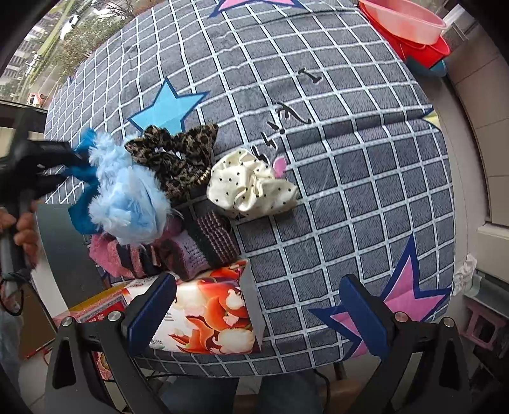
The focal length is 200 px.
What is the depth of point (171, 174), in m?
0.179
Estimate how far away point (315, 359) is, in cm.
21.2
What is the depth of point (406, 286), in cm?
19.3
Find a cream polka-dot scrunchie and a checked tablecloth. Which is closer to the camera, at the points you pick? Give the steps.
Cream polka-dot scrunchie: at (251, 184), depth ≈ 16.5 cm
Checked tablecloth: at (350, 166), depth ≈ 19.5 cm
Comparison: 16.5 < 19.5
Answer: cream polka-dot scrunchie
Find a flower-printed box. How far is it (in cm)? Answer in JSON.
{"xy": [209, 315], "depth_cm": 16.2}
